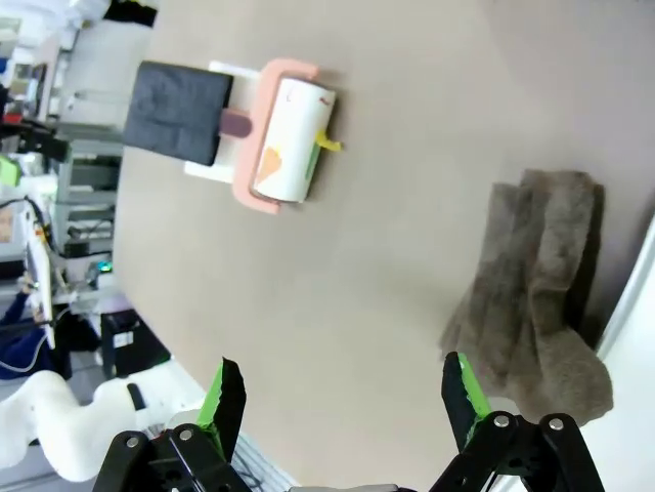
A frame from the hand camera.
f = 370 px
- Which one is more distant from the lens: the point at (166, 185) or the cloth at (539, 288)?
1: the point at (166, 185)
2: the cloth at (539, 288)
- 1
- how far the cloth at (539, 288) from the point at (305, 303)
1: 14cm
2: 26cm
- 2
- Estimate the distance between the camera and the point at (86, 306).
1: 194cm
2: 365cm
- 1
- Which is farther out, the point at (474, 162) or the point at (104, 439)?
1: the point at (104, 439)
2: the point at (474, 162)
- 1
